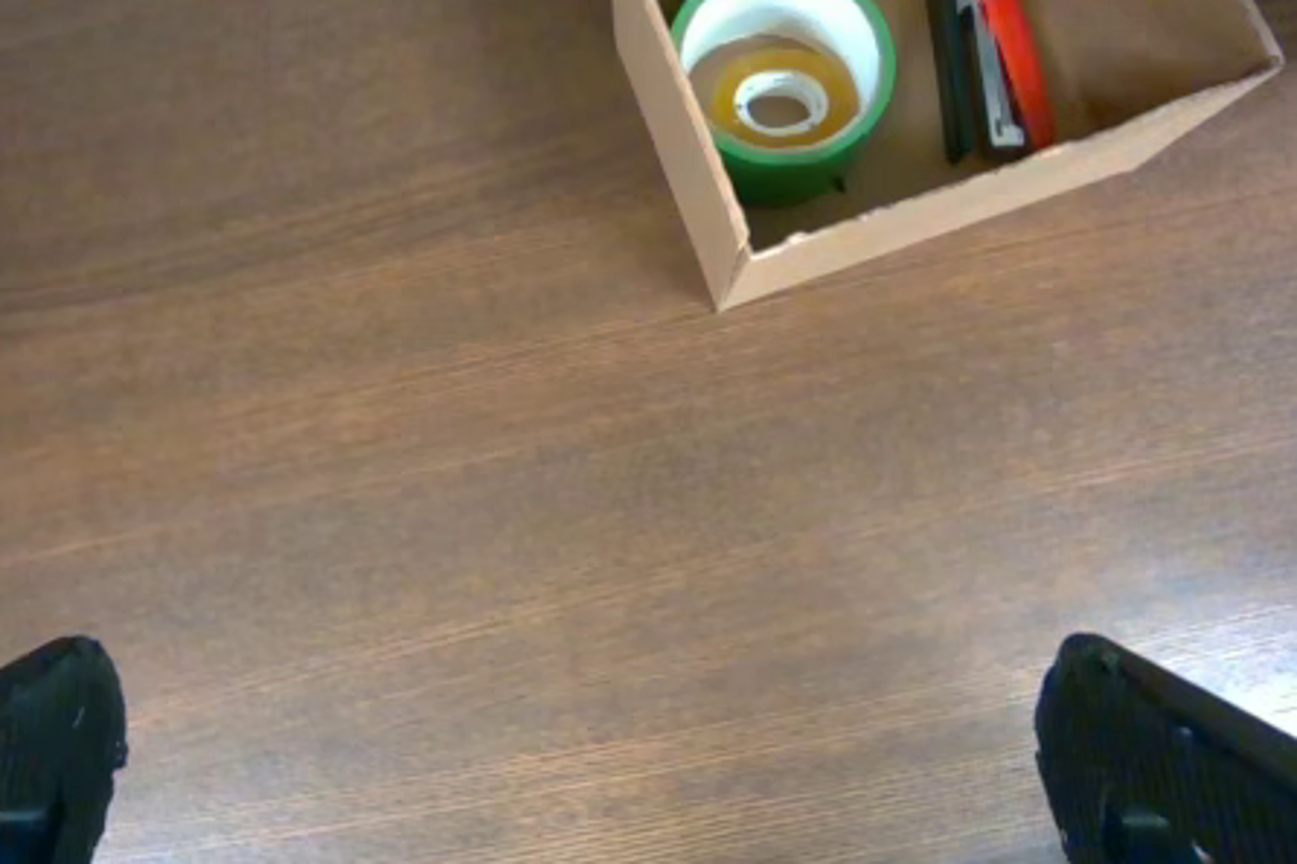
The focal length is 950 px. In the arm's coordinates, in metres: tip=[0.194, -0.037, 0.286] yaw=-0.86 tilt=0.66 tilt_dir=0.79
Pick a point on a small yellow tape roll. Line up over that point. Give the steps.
Small yellow tape roll: pixel (783, 71)
Spot straight below the gripper: (635, 575)
Offset right in the picture ≈ 0.066 m
Offset up in the picture ≈ 0.214 m
Picture right, in the arm's axes = (cos(yaw), sin(yaw)) = (cos(-0.86), sin(-0.86)) = (0.652, -0.758)
Picture up, in the arm's axes = (-sin(yaw), cos(yaw)) = (0.758, 0.652)
Move = offset right × picture right + offset up × picture up = 0.066 × (0.652, -0.758) + 0.214 × (0.758, 0.652) = (0.205, 0.090) m
Goal = tip + move = (0.194, -0.037) + (0.205, 0.090) = (0.399, 0.053) m
Length of the move = √(0.205² + 0.090²) = 0.224 m
Lined up to begin with (within 0.02 m)? 0.224 ≥ 0.02, so no
